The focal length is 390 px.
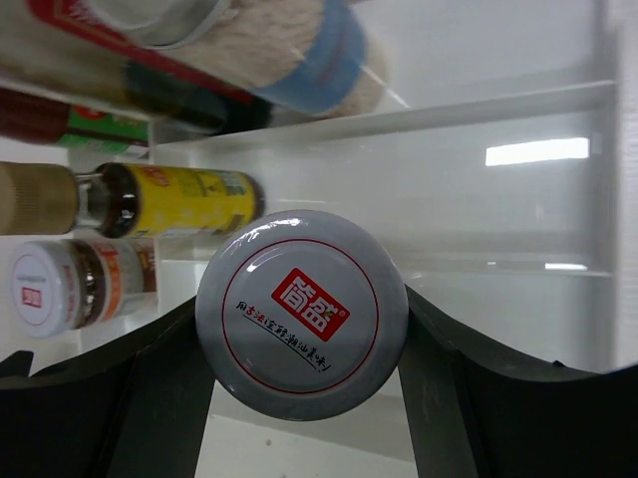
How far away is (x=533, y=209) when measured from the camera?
0.201 m

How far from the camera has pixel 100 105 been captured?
180 millimetres

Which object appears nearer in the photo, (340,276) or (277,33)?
(340,276)

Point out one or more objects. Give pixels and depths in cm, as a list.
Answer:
- white printed lid (302, 314): 10.2 cm

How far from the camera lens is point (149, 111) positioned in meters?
0.197

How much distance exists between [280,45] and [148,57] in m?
0.066

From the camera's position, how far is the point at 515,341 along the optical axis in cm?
20.9

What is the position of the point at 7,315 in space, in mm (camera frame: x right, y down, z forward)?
(-357, 83, 441)

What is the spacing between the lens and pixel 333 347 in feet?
0.334

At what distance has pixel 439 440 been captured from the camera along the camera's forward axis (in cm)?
8.9

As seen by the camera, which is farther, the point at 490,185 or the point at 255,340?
the point at 490,185

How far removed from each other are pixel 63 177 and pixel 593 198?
24.0 centimetres

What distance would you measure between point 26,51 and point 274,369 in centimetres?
13.9

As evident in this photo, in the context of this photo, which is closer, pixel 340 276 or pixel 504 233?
pixel 340 276

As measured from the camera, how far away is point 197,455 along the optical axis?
11.3 cm

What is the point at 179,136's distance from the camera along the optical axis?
0.902 feet

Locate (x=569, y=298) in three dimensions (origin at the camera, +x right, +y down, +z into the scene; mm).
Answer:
(126, 28, 197)

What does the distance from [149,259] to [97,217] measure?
0.379 ft
